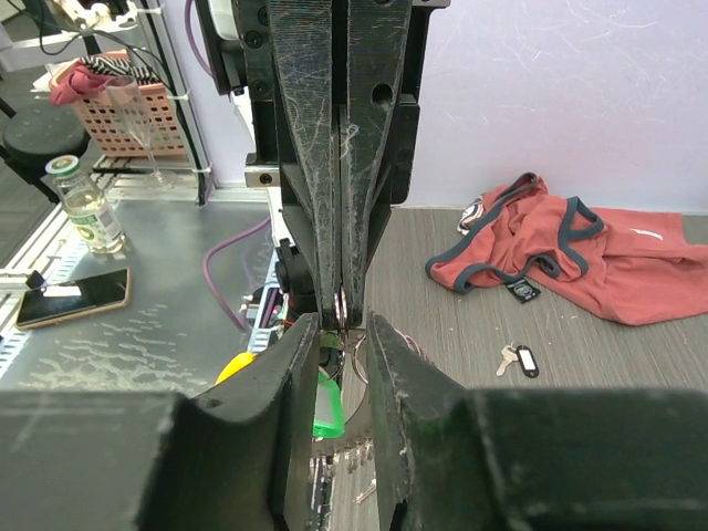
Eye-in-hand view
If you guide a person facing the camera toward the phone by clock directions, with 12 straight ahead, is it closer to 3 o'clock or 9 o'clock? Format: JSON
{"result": "3 o'clock"}
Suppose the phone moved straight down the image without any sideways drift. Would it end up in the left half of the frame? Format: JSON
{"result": "yes"}
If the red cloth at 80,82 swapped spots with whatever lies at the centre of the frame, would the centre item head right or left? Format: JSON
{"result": "left"}
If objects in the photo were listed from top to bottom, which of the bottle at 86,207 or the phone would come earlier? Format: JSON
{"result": "the bottle"}
